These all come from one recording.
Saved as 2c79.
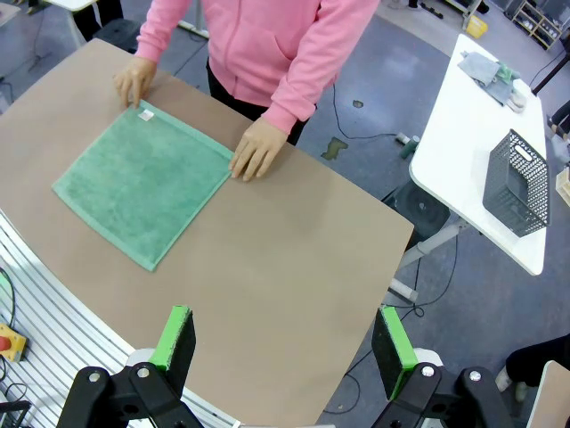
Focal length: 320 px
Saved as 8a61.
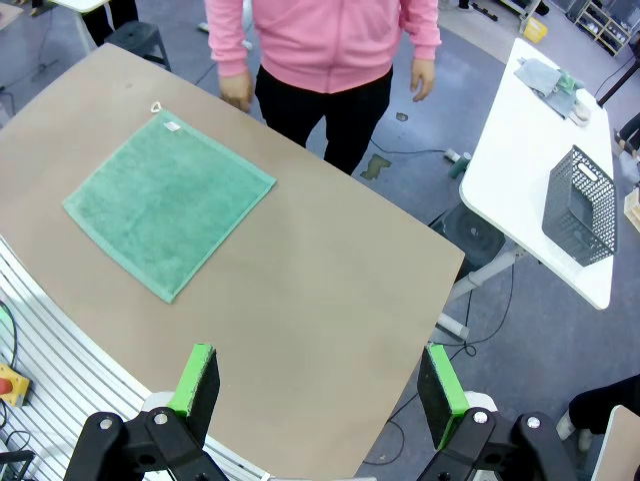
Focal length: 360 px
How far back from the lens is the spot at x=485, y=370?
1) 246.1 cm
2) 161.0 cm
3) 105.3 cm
2)

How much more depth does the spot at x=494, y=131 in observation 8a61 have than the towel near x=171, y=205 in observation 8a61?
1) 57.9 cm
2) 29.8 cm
2)

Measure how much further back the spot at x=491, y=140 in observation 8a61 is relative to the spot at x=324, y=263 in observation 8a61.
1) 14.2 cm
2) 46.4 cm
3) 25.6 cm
3)

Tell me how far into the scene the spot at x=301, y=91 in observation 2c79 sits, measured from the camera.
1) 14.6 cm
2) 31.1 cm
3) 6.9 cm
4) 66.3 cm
4)

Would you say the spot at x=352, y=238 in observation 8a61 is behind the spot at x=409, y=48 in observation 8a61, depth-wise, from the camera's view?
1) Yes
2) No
2)

